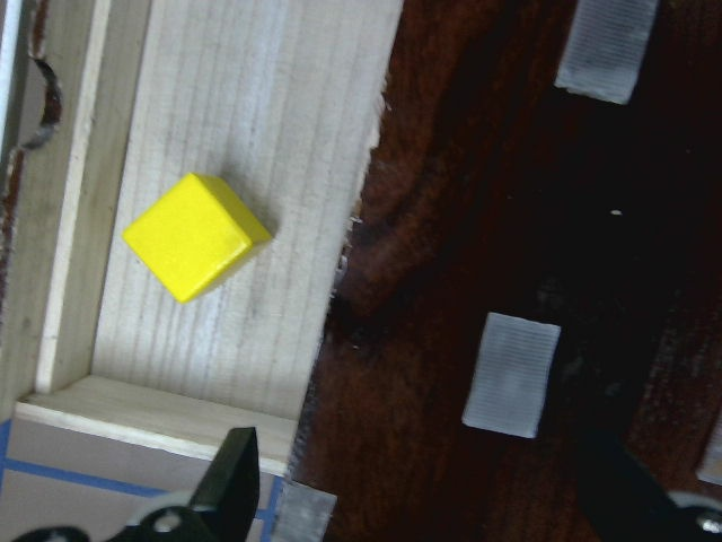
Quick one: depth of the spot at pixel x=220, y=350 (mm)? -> The estimated depth of the spot at pixel x=220, y=350 from the camera is 318 mm.
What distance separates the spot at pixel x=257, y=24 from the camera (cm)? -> Along the camera's viewing axis, the spot at pixel x=257, y=24 is 29.1 cm out.
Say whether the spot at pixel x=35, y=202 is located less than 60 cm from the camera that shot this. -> Yes
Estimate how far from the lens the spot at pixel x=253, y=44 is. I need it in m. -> The range from the camera to the spot at pixel x=253, y=44 is 0.293 m.
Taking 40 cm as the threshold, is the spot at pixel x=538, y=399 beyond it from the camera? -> No
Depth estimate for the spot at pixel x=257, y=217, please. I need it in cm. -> The spot at pixel x=257, y=217 is at a depth of 30.6 cm.
